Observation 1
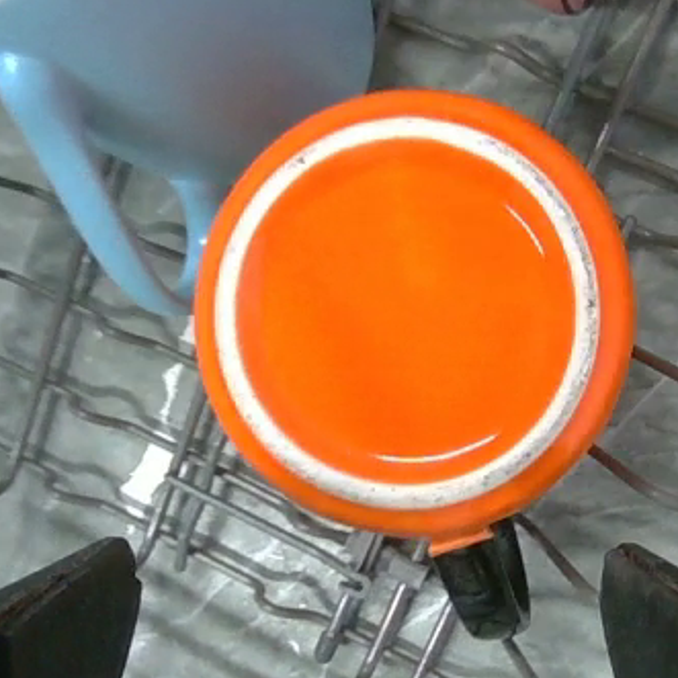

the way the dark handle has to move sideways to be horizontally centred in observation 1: left.
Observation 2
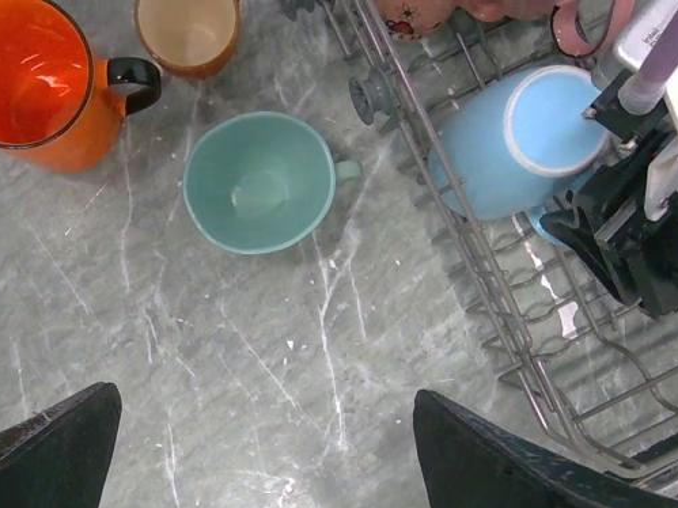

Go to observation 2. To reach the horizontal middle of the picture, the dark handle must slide right.
